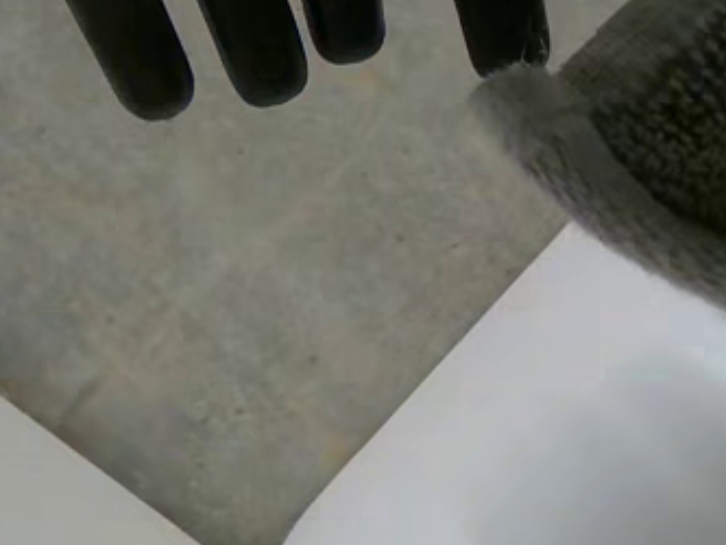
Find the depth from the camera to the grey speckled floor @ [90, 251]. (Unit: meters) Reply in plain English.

The grey speckled floor @ [90, 251] sits 0.477 meters from the camera.

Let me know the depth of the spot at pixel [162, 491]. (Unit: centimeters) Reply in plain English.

The range from the camera to the spot at pixel [162, 491] is 50.7 centimeters.

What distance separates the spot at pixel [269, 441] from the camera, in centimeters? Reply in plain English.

From the viewpoint of this photo, the spot at pixel [269, 441] is 50.7 centimeters away.

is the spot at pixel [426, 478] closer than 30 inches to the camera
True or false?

True

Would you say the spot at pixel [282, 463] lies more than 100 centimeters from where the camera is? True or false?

False

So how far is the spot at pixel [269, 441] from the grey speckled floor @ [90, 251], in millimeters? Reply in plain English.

In the real scene, the spot at pixel [269, 441] and the grey speckled floor @ [90, 251] are separated by 145 millimeters, point to point.

